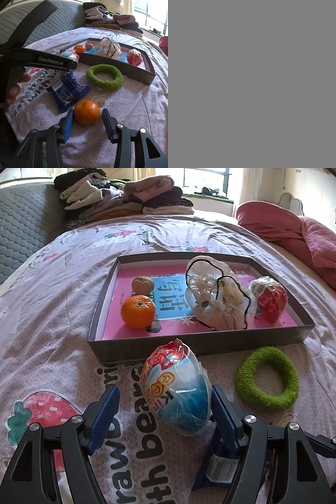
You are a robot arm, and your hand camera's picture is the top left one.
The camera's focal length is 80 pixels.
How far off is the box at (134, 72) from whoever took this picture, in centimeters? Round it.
About 17cm
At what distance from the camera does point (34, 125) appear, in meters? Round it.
About 0.11m
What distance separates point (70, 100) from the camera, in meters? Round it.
About 0.13m
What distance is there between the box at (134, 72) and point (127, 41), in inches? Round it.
About 17in
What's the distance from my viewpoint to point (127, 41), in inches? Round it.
About 18in
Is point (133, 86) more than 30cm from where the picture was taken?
Nope
